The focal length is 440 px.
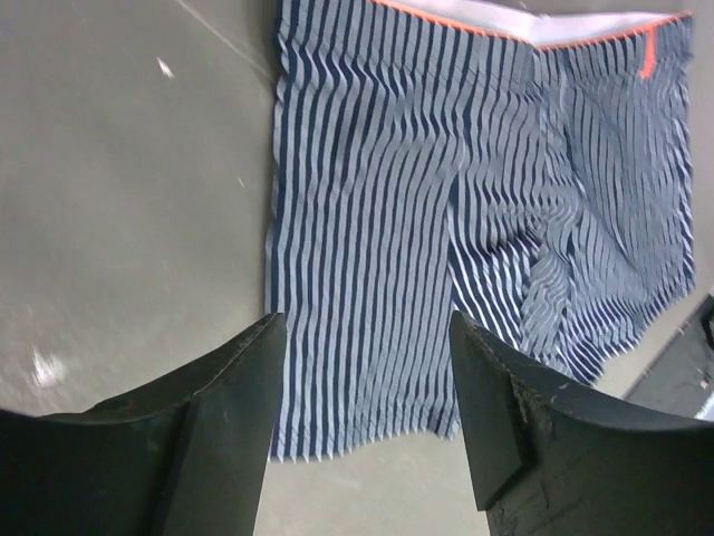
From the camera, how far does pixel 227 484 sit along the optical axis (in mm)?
85

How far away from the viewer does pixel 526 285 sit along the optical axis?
0.28 metres

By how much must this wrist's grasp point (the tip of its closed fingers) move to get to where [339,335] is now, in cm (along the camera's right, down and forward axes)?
(-1.3, 1.6, 8.3)

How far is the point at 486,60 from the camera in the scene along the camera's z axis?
234mm

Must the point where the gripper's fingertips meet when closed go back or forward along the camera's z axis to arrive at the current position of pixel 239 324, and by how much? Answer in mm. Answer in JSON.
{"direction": "forward", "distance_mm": 58}

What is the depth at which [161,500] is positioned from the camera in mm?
64

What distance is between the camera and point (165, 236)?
0.600 feet

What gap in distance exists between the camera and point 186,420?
68 millimetres

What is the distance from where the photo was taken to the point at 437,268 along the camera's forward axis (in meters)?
0.25

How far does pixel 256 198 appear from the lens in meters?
0.20

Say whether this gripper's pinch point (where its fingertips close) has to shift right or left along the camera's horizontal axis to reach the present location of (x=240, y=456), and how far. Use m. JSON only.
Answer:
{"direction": "left", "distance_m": 0.027}

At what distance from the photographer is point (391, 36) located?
205 millimetres

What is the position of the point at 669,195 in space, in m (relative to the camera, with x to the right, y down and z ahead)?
(0.244, -0.058, 0.342)

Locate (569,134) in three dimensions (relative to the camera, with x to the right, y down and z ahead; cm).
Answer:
(13.2, -8.6, 27.7)

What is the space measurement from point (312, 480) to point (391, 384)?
0.07 meters

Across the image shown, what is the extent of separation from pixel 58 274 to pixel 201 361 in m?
0.11

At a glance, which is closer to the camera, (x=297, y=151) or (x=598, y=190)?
(x=297, y=151)

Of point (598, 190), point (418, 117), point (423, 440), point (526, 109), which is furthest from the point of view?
point (598, 190)

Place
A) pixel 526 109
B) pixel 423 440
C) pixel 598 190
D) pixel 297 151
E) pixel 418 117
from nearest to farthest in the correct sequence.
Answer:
pixel 297 151
pixel 418 117
pixel 526 109
pixel 423 440
pixel 598 190

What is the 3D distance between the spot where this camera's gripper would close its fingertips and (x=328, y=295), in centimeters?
7.7

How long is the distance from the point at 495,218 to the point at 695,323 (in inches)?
11.37

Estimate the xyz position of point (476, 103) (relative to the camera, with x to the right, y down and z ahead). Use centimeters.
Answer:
(6.2, -9.0, 23.7)

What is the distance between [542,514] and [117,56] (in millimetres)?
192

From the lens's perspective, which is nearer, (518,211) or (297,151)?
(297,151)

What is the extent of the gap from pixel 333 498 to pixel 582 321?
21.6 centimetres

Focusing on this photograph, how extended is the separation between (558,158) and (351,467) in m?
0.23

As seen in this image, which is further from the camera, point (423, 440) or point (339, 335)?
point (423, 440)
